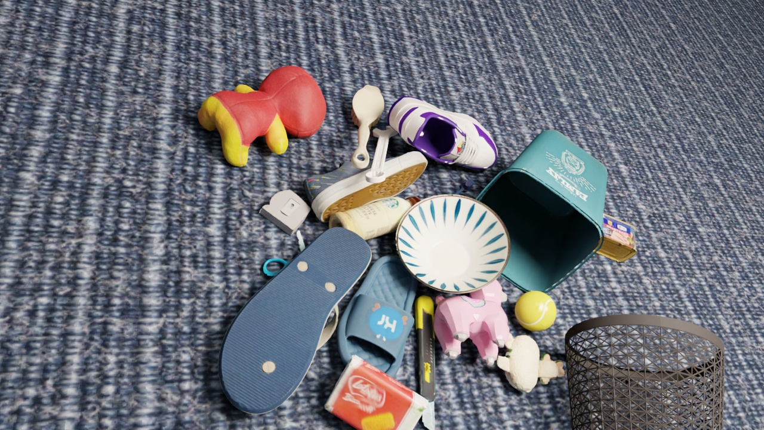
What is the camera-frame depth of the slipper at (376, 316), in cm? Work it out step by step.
Opposite edges: (396, 256), (365, 360)
Real span across the line of sight ~ 15.6 cm
Span in the image = sqrt((396 - 365)**2 + (360 - 256)**2) = 109 px
Focal length ~ 550 px
Distance = focal length * real span / span in the image = 550 * 15.6 / 109 = 78.7 cm
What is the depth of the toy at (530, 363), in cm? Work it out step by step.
Opposite edges: (509, 335), (561, 376)
Real span across the line of sight ~ 10.2 cm
Span in the image = sqrt((561 - 509)**2 + (376 - 335)**2) = 66 px
Distance = focal length * real span / span in the image = 550 * 10.2 / 66 = 85.0 cm
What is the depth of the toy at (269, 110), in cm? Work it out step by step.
Opposite edges: (204, 128), (317, 84)
Real span across the line of sight ~ 20.1 cm
Span in the image = sqrt((317 - 204)**2 + (128 - 84)**2) = 121 px
Distance = focal length * real span / span in the image = 550 * 20.1 / 121 = 91.4 cm
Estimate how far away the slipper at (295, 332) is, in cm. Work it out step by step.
Opposite edges: (345, 229), (234, 406)
Real span across the line of sight ~ 28.5 cm
Span in the image = sqrt((345 - 234)**2 + (406 - 229)**2) = 209 px
Distance = focal length * real span / span in the image = 550 * 28.5 / 209 = 75.0 cm
